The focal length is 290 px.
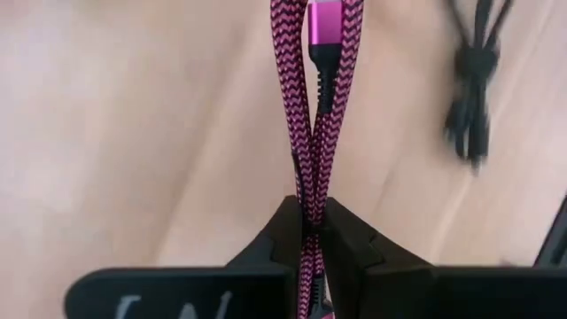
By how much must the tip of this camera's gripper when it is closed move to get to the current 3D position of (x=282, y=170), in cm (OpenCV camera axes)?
(-1.2, -1.5, 3.8)

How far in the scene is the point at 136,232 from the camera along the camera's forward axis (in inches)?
5.61

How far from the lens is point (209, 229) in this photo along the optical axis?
0.147 m

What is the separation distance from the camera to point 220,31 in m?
0.137

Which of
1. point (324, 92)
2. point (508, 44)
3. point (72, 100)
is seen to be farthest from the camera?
point (508, 44)

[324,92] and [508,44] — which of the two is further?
[508,44]

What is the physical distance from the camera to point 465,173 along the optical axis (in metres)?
0.161

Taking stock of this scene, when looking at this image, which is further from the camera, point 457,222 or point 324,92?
point 457,222

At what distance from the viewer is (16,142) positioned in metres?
0.132

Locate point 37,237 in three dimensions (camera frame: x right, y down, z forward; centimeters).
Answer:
(-12.0, 3.6, 13.7)

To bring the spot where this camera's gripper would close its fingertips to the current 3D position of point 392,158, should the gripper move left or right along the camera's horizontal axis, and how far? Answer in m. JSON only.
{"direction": "right", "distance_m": 0.047}

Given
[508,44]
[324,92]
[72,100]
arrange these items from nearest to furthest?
[324,92] → [72,100] → [508,44]

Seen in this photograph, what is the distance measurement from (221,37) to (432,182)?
135 millimetres

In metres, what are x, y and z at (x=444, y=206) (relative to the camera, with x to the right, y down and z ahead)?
(0.090, 0.025, 0.162)

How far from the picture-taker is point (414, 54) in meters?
0.150

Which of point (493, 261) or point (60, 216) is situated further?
point (493, 261)

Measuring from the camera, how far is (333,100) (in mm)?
84

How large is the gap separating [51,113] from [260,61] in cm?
10.0

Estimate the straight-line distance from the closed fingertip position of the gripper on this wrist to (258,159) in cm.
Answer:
4.8

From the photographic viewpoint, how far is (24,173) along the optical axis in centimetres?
13.3

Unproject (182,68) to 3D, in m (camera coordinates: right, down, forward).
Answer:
(-0.049, -0.045, 0.137)

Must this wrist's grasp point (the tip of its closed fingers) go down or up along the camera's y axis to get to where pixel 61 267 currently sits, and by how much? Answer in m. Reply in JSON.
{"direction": "down", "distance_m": 0.033}

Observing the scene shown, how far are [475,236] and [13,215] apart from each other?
242 millimetres

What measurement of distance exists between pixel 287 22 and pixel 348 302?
0.074 metres

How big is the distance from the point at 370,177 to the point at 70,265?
15.9 centimetres

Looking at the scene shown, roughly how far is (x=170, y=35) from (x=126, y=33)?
0.78 inches

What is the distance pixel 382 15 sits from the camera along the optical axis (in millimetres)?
146
